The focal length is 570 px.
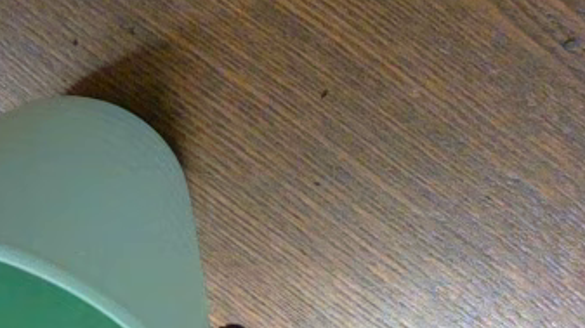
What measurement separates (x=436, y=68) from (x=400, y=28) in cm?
1.3

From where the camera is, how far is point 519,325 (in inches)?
6.16

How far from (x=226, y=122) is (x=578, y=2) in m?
0.083

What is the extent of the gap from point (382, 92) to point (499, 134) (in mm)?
29

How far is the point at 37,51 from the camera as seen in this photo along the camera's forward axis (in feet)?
0.462

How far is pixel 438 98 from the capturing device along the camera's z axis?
13.9 cm

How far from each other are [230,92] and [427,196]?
56 mm

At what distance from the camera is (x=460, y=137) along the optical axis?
142 mm

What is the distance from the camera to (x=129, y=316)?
0.219ft

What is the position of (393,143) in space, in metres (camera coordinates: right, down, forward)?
(0.024, -0.005, 0.143)

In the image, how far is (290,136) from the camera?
0.473 ft

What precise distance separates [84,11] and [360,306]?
0.107 meters

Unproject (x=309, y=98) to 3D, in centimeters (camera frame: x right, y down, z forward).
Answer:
(0.4, -1.6, 14.1)

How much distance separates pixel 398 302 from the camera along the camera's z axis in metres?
0.157

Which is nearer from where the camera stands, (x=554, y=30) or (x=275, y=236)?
(x=554, y=30)

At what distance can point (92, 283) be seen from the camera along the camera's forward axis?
0.217 feet

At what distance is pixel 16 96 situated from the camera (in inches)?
5.72

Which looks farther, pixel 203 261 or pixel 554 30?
pixel 203 261

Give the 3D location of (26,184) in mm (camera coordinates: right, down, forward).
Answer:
(-40, 3, 80)

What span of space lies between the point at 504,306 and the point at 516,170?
0.037m
